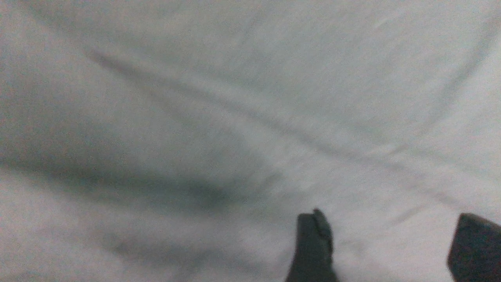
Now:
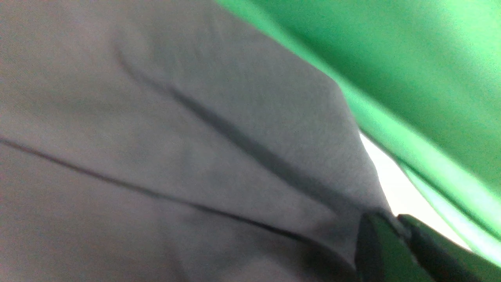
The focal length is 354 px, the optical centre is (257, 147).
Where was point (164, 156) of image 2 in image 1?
out of view
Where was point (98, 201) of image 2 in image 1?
out of view
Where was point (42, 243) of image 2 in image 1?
out of view
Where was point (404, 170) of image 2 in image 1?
out of view
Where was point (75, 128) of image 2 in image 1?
out of view
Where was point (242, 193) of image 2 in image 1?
out of view
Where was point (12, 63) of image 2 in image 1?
out of view
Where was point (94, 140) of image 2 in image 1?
out of view
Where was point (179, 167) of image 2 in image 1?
out of view
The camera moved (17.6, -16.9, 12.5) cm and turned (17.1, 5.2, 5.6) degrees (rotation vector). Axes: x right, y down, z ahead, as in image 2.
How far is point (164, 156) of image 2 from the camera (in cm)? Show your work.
Match in image 1: out of view, so can't triangulate
Depth by eye ≈ 17.9 cm
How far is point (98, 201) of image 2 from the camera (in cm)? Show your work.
Match in image 1: out of view, so can't triangulate
Depth by eye ≈ 17.2 cm
